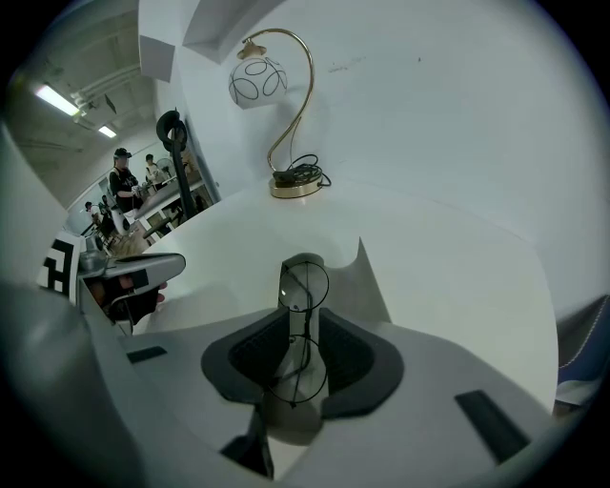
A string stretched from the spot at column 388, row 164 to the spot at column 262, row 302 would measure 36 centimeters.
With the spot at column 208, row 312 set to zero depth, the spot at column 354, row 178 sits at 20 centimeters.
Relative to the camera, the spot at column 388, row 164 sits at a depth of 28 centimeters.
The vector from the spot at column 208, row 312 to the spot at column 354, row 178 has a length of 42 centimeters.
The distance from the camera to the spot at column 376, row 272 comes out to 16 centimeters.
